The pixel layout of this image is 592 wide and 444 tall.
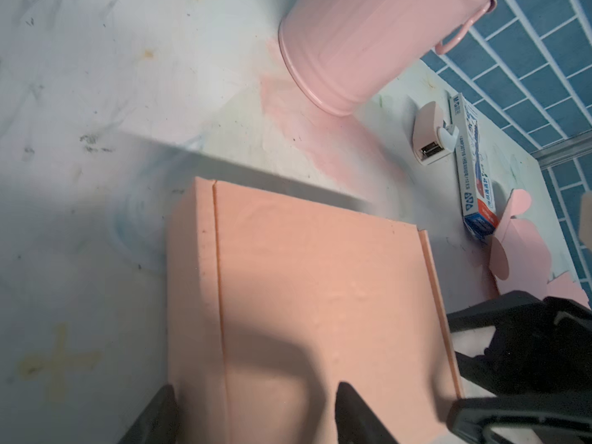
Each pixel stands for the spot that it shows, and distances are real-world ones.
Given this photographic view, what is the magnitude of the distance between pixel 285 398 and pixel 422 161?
28.9 cm

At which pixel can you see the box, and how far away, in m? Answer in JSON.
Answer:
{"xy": [320, 286], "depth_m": 0.117}

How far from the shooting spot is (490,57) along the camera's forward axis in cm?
48.9

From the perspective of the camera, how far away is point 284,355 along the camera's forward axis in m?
0.10

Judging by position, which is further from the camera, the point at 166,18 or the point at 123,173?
the point at 166,18

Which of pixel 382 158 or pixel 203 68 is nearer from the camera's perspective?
pixel 203 68

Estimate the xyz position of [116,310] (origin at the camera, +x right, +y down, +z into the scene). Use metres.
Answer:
(-0.072, 0.033, 0.102)

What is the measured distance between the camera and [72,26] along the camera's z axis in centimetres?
12.4

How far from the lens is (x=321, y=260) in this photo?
122 millimetres

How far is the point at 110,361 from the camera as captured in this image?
0.10 metres

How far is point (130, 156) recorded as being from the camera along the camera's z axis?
124mm

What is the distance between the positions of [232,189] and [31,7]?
4.94 inches

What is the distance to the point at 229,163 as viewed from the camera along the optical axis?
0.16 meters

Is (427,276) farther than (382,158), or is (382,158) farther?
(382,158)

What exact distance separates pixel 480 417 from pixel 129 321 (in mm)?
160

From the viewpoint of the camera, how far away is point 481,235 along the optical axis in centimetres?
36.1

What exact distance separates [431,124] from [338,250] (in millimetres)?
236

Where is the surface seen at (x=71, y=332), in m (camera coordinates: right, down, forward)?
(-0.083, 0.038, 0.091)
